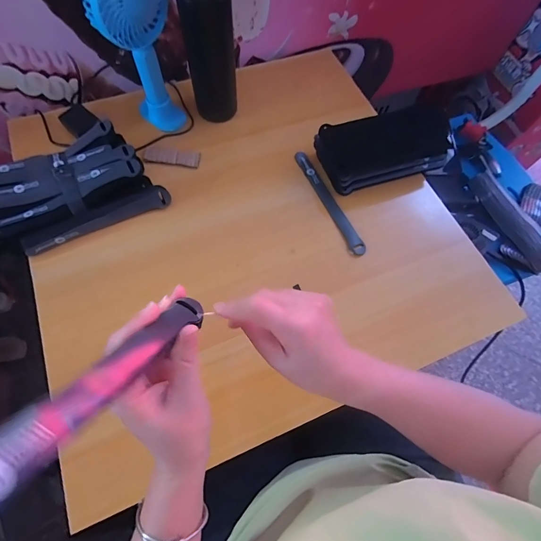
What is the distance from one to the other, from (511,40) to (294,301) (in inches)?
52.41

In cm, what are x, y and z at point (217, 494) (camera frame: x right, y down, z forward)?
(-6.3, 26.8, 39.0)

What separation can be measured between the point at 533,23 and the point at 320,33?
79.9cm

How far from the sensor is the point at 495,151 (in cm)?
71.2

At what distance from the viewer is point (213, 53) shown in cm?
49.3

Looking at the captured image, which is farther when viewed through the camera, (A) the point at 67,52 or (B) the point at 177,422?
(A) the point at 67,52

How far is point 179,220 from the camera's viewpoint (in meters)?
0.482

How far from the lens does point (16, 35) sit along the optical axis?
0.504 metres

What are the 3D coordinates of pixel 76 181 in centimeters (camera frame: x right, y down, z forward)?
(-27.1, -12.4, 45.5)

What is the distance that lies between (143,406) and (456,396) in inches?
11.23

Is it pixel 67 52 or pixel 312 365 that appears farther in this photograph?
pixel 67 52

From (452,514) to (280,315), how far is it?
0.162m

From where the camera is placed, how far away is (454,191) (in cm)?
63.4

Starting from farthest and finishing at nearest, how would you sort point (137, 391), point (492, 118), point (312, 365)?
point (492, 118), point (312, 365), point (137, 391)

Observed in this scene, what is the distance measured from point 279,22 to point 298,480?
0.766m

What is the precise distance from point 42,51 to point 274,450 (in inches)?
27.94

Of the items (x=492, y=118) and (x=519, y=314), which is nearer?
(x=519, y=314)

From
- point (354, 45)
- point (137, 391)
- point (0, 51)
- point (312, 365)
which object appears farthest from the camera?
point (354, 45)

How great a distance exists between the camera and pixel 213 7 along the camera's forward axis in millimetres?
445

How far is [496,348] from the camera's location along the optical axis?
0.996 metres

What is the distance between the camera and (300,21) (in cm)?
65.7

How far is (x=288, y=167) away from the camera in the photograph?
525mm

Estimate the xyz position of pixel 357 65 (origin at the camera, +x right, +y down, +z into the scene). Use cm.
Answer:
(21.0, -49.8, 79.1)
